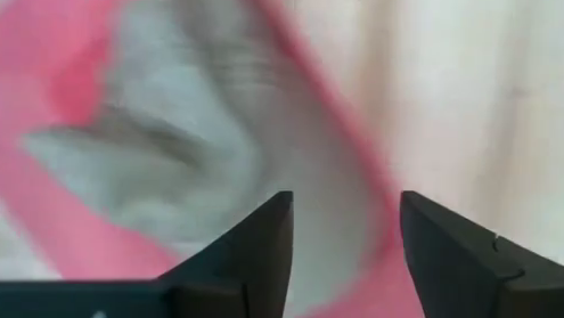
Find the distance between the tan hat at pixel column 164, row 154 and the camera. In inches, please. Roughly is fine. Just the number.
9
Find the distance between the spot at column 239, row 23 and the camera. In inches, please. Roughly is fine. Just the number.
9
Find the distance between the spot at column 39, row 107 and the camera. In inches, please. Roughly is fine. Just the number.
11
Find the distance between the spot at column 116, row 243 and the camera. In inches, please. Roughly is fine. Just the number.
11
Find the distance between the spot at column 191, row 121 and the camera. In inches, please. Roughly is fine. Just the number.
9
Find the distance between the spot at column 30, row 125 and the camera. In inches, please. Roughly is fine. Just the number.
11
